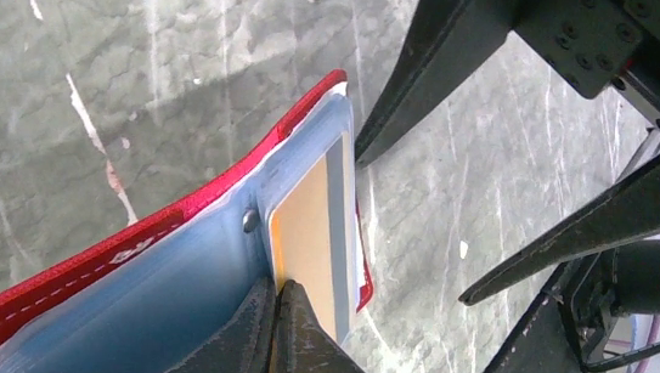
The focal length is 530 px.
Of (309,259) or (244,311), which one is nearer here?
(244,311)

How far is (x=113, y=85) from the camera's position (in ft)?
0.537

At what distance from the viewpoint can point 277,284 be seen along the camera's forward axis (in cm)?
13.4

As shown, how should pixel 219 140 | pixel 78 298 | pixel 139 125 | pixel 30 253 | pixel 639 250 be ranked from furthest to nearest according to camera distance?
pixel 639 250 → pixel 219 140 → pixel 139 125 → pixel 30 253 → pixel 78 298

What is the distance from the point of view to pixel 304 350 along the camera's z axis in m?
0.091

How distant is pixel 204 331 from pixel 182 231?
0.078ft

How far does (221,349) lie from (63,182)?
8.8 centimetres

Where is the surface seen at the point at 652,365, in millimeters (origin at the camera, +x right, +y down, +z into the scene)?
(335, 187, 546)

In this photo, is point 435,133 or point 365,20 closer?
point 365,20

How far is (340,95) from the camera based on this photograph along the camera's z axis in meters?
0.178

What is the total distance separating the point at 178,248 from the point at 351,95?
15.3 centimetres

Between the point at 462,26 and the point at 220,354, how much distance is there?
11.8 cm

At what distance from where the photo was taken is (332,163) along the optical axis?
159mm

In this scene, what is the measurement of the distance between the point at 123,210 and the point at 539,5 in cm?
15.0

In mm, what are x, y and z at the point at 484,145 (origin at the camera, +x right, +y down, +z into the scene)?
(95, -25, 332)

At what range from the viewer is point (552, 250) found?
15.3 centimetres

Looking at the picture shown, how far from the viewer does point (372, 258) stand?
0.802 ft

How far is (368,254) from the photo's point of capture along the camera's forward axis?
0.243 meters

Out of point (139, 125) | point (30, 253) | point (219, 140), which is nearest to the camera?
point (30, 253)

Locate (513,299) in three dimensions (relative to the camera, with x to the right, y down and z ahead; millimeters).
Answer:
(119, 74, 341)

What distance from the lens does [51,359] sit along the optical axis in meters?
0.096

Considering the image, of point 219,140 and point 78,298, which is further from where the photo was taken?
point 219,140

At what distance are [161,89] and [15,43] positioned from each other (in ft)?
0.146
